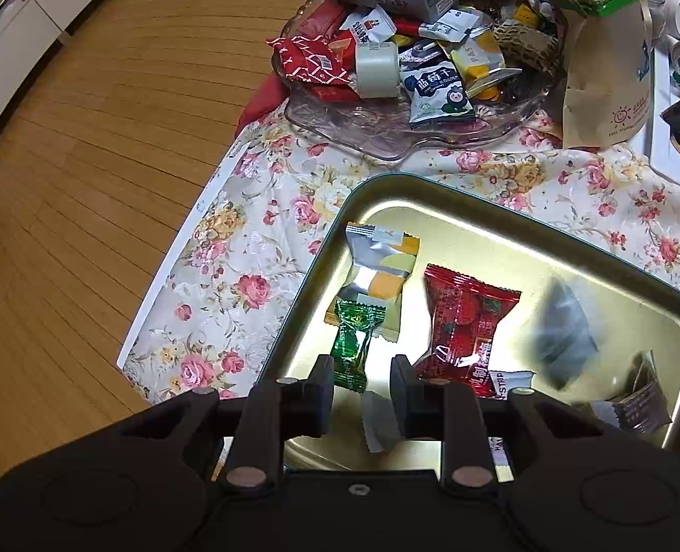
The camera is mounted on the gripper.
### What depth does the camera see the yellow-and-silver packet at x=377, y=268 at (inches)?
10.2

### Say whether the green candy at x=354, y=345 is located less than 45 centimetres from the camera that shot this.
Yes

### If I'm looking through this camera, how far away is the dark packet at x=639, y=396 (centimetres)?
18.9

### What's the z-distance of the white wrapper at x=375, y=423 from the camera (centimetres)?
23.2

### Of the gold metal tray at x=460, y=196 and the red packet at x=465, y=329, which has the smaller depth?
red packet

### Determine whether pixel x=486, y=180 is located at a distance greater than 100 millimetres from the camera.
Yes

